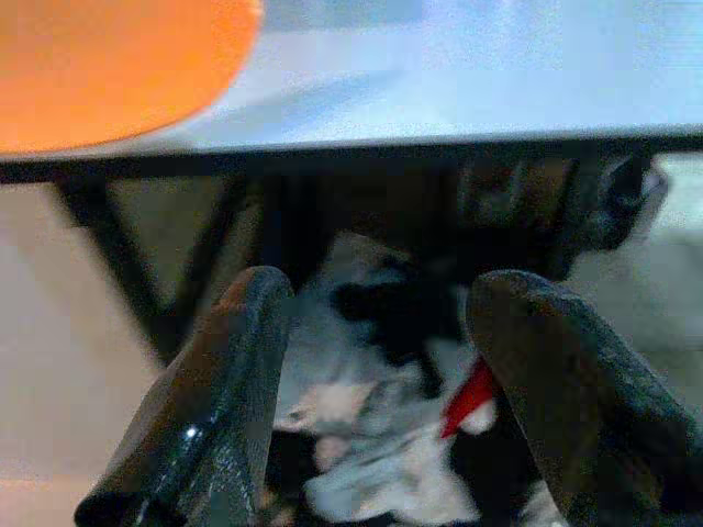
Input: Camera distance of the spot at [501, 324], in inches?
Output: 3.6 in
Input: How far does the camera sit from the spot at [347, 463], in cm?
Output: 56.9 cm
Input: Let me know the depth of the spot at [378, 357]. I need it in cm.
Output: 65.4 cm
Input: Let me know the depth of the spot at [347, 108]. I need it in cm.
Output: 26.6 cm
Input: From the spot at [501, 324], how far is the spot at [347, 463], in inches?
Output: 21.3 in
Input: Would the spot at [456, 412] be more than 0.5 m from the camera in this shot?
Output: yes
